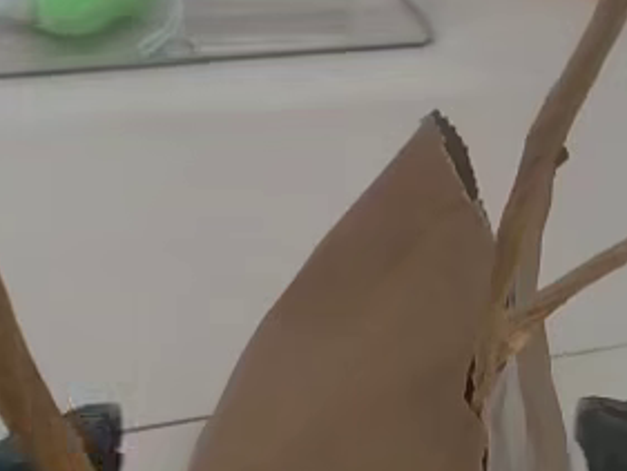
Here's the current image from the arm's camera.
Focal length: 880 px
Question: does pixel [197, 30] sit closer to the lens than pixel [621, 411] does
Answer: nope

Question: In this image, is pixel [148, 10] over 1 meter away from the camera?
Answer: nope

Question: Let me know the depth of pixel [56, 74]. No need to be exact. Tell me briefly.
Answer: About 0.43 meters from the camera.

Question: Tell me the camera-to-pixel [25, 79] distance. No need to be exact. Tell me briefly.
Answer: Close to 0.42 meters.

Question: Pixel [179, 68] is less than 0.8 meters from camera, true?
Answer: yep

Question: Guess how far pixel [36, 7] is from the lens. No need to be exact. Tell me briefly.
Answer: It's roughly 0.42 meters from the lens.

